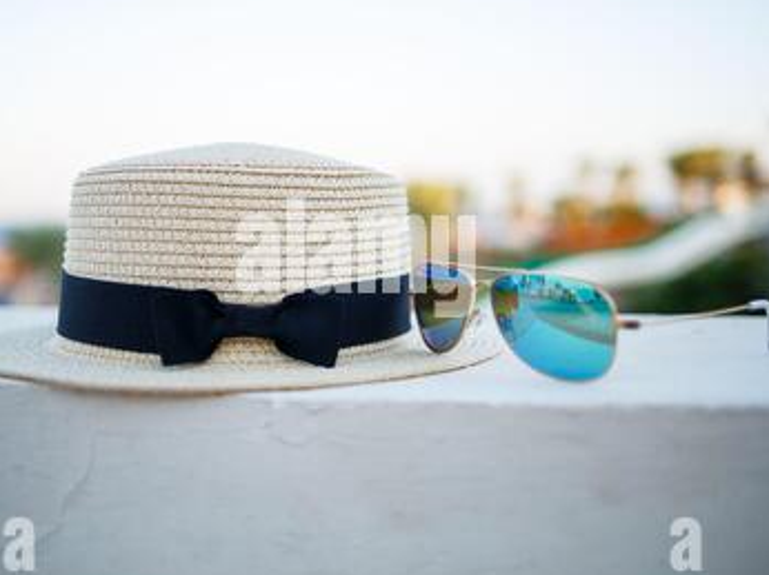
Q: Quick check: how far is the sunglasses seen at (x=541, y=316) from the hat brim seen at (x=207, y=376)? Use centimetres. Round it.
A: Roughly 18 centimetres
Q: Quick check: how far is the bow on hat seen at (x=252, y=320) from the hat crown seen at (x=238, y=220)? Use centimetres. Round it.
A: Roughly 5 centimetres
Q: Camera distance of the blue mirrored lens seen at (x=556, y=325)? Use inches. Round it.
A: Roughly 27 inches
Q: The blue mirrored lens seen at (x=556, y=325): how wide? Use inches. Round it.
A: Roughly 2 inches
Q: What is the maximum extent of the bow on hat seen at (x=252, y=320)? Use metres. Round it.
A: Roughly 0.10 metres
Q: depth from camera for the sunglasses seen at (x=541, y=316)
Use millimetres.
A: Roughly 686 millimetres
